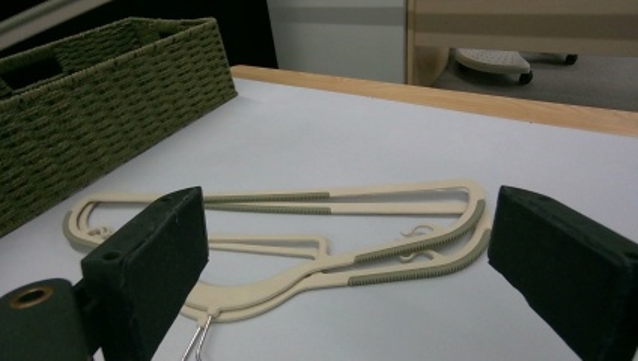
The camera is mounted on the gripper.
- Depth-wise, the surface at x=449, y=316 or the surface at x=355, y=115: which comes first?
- The surface at x=449, y=316
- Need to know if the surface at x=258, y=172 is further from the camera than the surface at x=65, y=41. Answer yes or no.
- No
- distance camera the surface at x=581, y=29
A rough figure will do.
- 106 cm
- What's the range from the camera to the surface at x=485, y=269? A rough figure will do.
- 23 cm
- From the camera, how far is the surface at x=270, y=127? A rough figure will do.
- 44 cm
